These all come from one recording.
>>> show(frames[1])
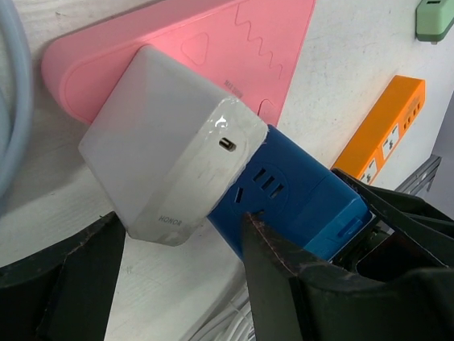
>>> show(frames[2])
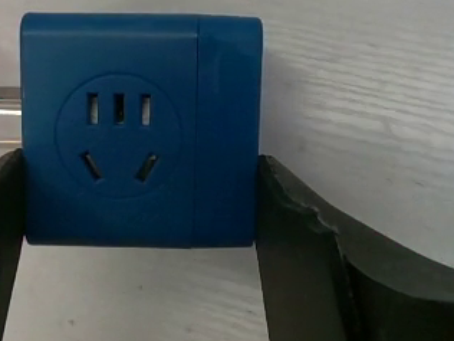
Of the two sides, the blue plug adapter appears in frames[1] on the right.
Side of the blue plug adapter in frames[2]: left.
